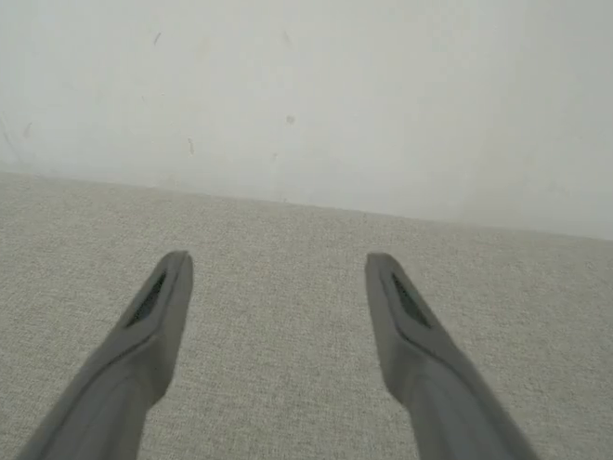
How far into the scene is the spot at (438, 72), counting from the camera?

roughly 46.9 cm

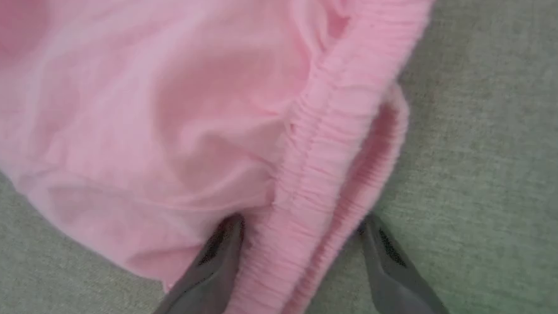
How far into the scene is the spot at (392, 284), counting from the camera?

roughly 7.0 cm

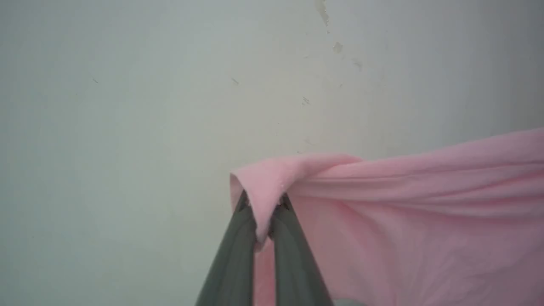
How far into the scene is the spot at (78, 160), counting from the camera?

roughly 31.2 cm

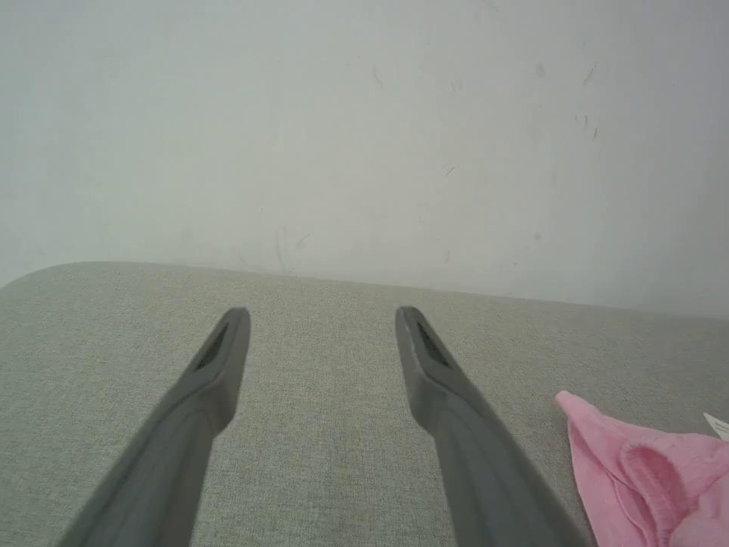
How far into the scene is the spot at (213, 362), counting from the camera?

roughly 8.0 cm

